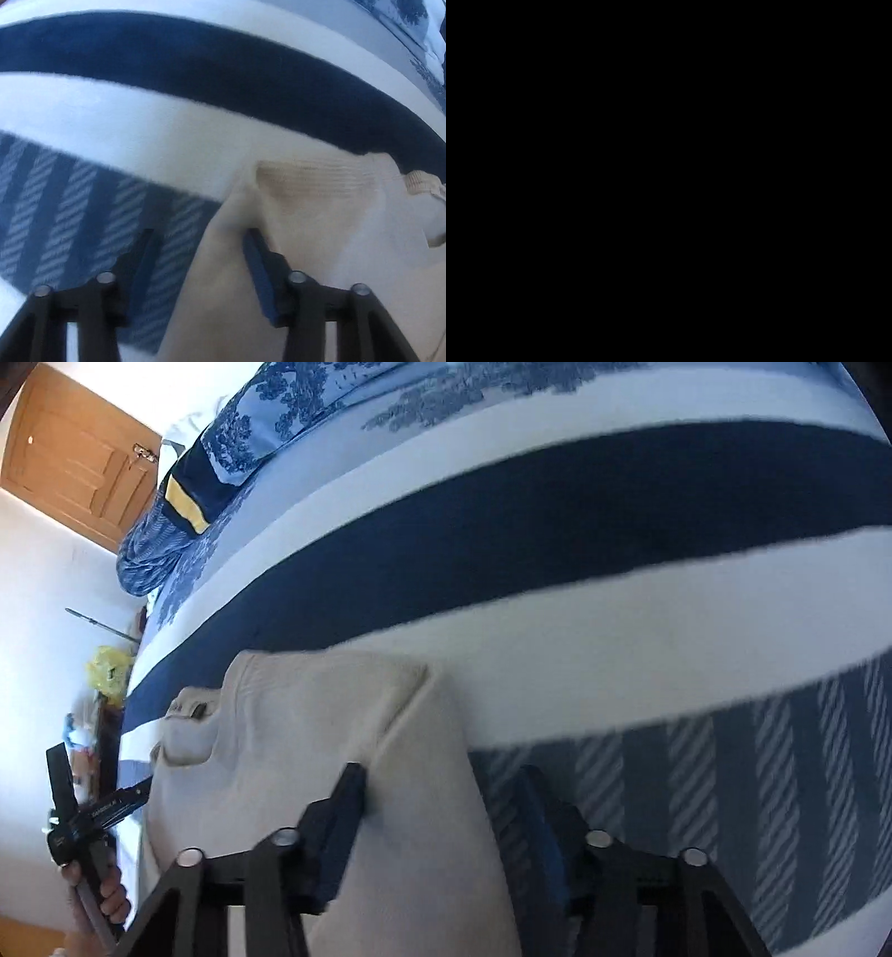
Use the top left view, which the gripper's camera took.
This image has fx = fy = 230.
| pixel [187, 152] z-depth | 14 centimeters |
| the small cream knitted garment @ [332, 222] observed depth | 13 centimeters |
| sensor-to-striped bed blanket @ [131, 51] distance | 16 centimeters |
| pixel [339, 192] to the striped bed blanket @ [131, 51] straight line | 19 centimeters |
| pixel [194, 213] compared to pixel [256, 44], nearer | Pixel [194, 213] |
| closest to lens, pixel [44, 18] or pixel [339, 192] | Pixel [339, 192] |
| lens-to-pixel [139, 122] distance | 14 centimeters |
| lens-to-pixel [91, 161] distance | 12 centimeters |
